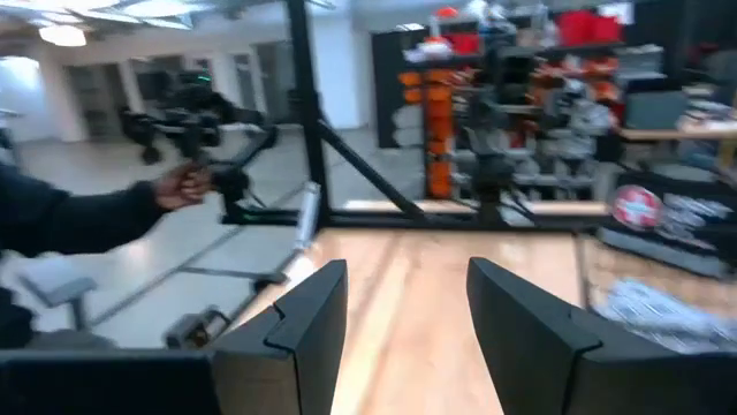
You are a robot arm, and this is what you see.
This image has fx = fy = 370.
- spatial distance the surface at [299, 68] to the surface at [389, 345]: 54.5 centimetres
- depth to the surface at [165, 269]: 246.8 centimetres
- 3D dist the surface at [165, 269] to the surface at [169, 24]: 375.2 centimetres
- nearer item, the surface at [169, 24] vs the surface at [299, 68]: the surface at [299, 68]
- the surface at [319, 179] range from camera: 80.7 centimetres
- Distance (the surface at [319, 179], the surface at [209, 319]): 38.8 centimetres
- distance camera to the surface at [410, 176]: 306.1 centimetres
